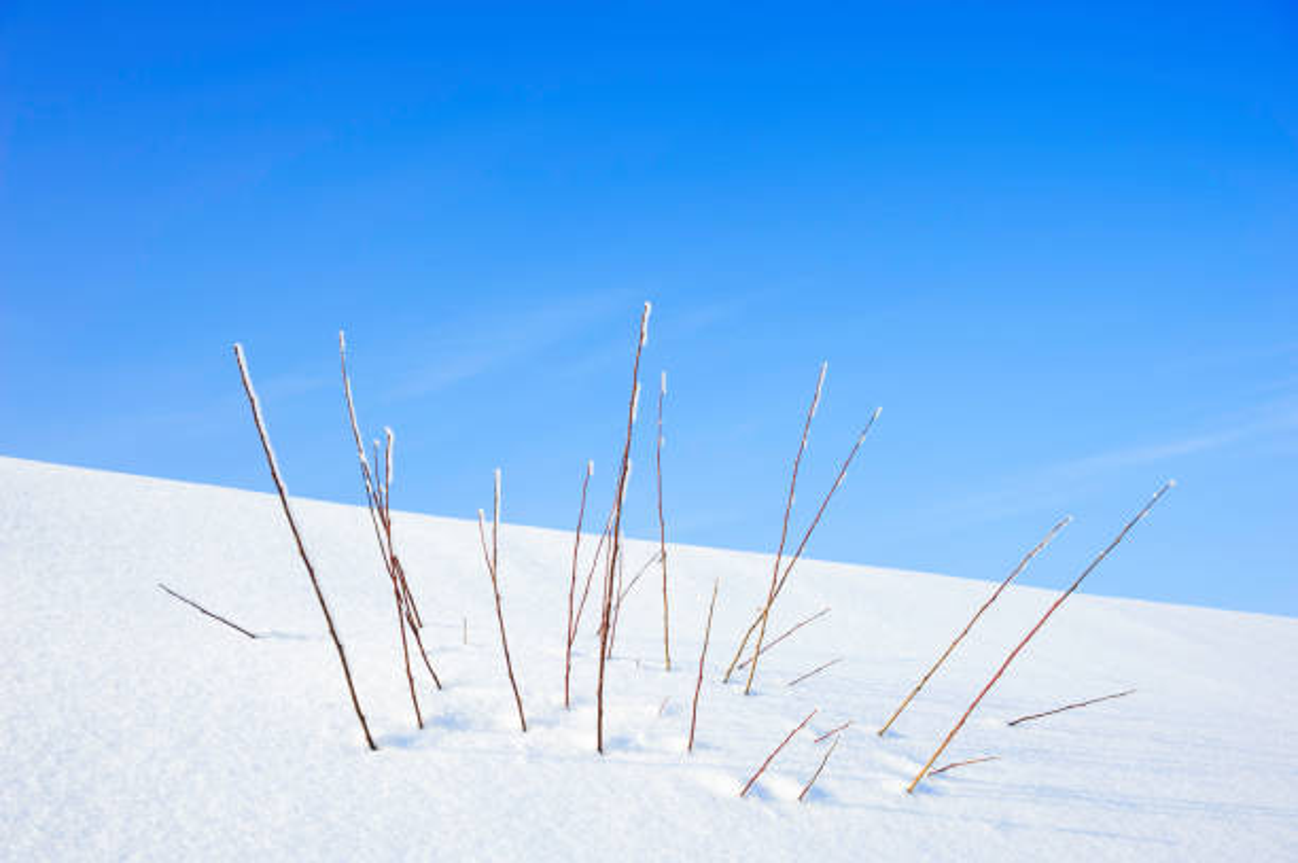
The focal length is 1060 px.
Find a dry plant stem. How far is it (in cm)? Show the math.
Position in the image: (618, 529)
Opposite edges: (597, 749), (647, 304)
Span in the image = sqrt((647 - 597)**2 + (749 - 304)**2) = 448 px
Physical span ~ 63.8 cm
Depth = focal length * physical span / span in the image = 1060 * 63.8 / 448 = 151.0 cm
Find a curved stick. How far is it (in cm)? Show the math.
Position in the image: (297, 537)
Opposite edges: (234, 346), (374, 749)
Span in the image = sqrt((374 - 234)**2 + (749 - 346)**2) = 427 px
Physical span ~ 51.7 cm
Depth = focal length * physical span / span in the image = 1060 * 51.7 / 427 = 128.3 cm
